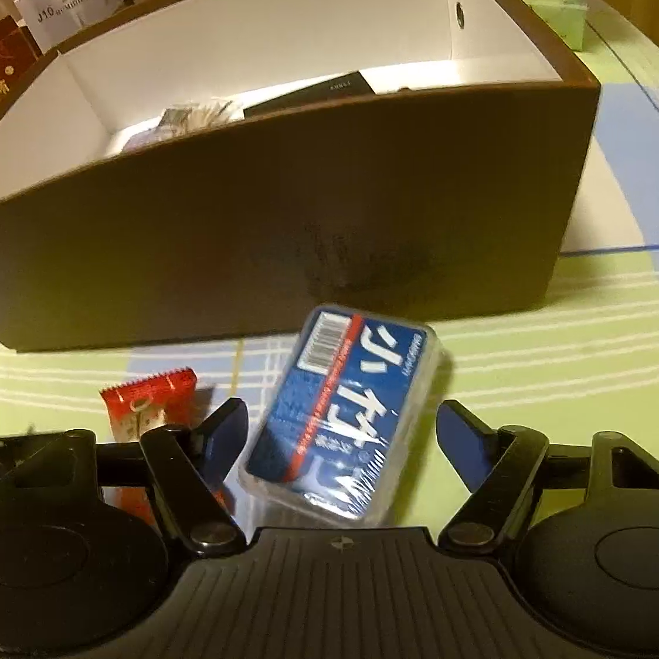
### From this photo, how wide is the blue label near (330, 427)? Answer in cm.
3.8

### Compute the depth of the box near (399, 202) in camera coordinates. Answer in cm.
13.7

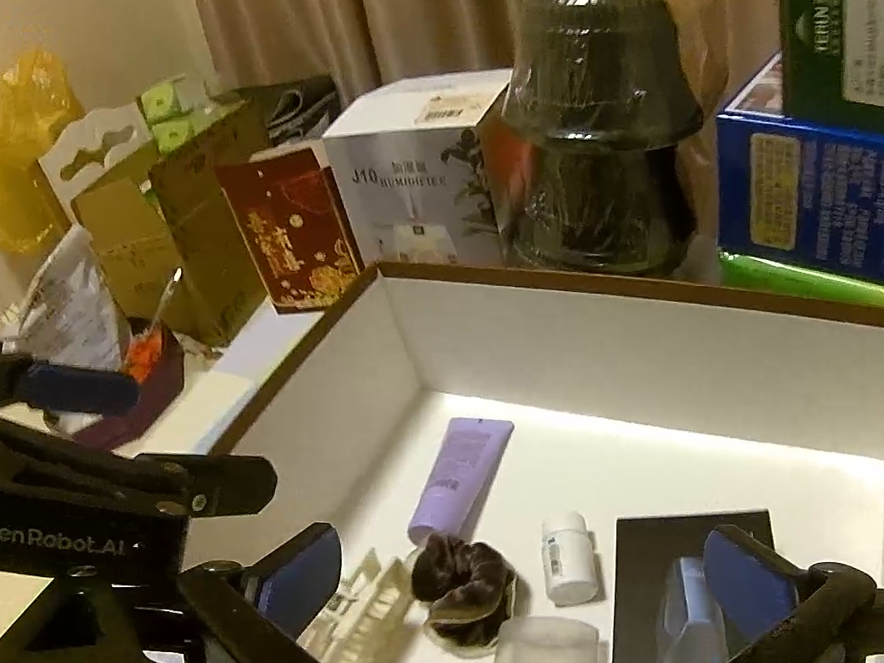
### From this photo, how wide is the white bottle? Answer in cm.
2.7

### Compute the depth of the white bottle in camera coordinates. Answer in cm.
32.4

